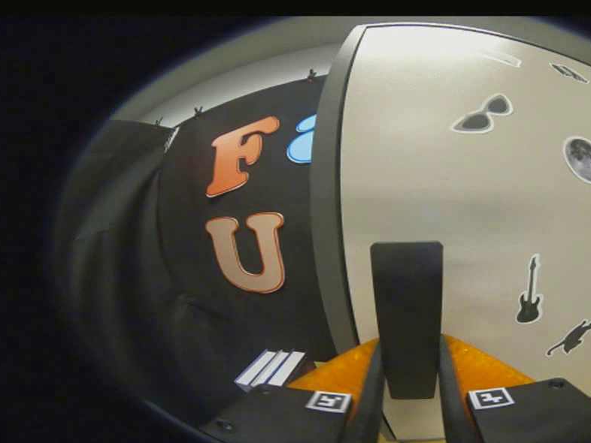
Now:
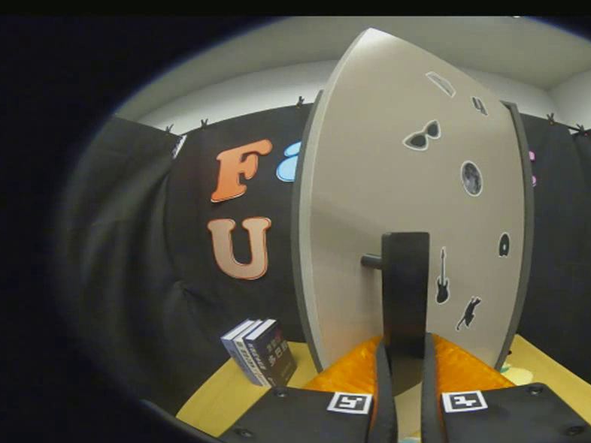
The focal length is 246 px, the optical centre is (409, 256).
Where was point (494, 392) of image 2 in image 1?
on the gripper
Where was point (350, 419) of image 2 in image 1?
on the gripper
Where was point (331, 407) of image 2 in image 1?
on the gripper
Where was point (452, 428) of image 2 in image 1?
on the gripper
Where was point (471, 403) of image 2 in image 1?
on the gripper
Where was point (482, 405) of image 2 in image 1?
on the gripper
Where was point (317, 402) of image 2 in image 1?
on the gripper
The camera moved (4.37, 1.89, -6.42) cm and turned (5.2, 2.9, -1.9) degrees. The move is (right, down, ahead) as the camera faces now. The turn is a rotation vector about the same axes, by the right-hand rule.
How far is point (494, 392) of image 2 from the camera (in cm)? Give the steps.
In image 1: it moves with the camera, so can't triangulate
Estimated depth ~ 7.3 cm
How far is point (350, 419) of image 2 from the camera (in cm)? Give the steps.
In image 1: it moves with the camera, so can't triangulate
Estimated depth ~ 6.1 cm
